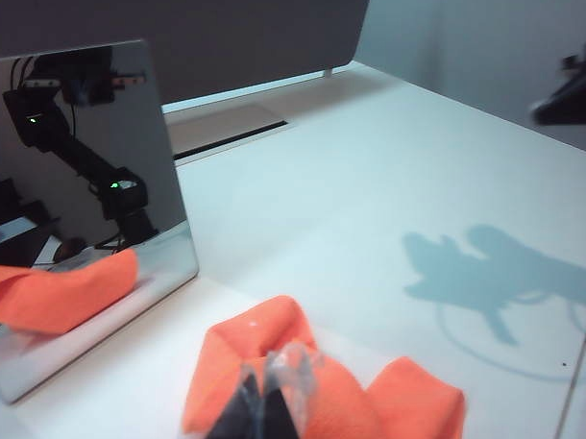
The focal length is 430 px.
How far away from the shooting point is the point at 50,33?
55.4cm

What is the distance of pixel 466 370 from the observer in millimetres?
427

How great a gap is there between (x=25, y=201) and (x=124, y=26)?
409mm

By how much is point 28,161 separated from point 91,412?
7.55 inches

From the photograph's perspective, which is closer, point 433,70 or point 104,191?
point 104,191

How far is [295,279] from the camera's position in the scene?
19.40 inches

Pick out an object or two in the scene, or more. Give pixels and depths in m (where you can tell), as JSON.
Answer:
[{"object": "cloth", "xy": [409, 421], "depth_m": 0.339}, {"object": "mirror", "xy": [84, 208]}]

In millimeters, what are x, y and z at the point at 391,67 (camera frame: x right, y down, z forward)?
(319, -492, 1412)

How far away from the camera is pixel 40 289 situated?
0.33m

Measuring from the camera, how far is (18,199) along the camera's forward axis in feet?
1.02

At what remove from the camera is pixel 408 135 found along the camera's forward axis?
2.951ft

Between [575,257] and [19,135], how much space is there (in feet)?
2.26

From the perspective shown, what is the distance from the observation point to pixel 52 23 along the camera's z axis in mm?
549

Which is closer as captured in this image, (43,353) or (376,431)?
(376,431)

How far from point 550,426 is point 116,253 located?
1.364ft

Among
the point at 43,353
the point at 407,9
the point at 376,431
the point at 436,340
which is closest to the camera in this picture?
the point at 376,431

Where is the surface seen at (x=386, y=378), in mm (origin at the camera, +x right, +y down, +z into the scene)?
(83, 140, 386)

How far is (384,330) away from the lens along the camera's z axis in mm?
452
